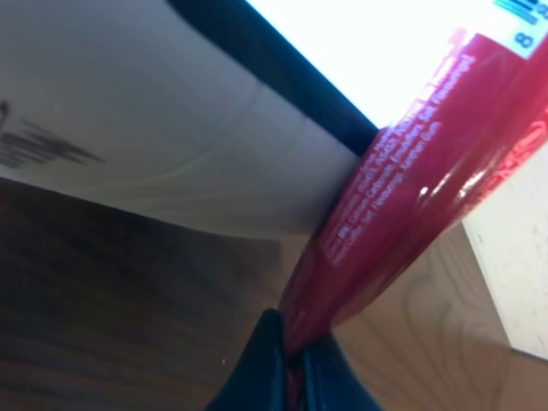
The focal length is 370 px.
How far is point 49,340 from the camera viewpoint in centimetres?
9.6

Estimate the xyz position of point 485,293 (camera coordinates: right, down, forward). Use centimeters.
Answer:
(27.1, 11.3, 46.2)

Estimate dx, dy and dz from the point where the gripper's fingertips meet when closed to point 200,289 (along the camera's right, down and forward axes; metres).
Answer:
(-0.028, -0.006, 0.033)

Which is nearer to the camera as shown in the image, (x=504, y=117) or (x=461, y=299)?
(x=504, y=117)

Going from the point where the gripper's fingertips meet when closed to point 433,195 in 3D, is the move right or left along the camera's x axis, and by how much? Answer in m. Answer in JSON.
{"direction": "right", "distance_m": 0.026}

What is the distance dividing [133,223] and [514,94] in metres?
0.096

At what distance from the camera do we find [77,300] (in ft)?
0.324

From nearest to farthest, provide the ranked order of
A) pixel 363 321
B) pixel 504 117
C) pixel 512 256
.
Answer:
pixel 504 117
pixel 363 321
pixel 512 256

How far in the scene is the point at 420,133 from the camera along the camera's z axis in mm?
65

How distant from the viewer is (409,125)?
0.218 feet

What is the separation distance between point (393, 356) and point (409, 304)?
39 millimetres

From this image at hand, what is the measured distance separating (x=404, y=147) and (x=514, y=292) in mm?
471

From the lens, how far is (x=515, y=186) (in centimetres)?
26.0

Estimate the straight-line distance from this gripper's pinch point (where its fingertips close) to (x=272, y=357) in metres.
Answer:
0.028

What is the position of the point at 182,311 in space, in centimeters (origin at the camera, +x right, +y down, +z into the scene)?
(-3.0, 3.5, 12.4)

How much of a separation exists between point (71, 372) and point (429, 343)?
30.4cm

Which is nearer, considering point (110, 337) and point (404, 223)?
point (404, 223)

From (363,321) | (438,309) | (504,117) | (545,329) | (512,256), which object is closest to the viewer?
(504,117)

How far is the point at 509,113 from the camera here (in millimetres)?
60

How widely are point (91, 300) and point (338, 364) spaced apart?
0.233ft

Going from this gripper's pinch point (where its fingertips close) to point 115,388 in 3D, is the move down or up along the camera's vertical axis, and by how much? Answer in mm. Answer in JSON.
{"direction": "down", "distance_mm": 20}

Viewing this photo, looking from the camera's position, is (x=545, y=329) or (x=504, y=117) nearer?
(x=504, y=117)

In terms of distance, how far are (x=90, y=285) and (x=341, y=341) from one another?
14.6 cm

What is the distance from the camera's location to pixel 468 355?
44.3 centimetres

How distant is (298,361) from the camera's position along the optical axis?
0.247 ft

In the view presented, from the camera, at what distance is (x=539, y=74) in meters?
0.058

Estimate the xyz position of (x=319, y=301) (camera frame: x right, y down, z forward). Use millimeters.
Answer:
(9, 20, 75)
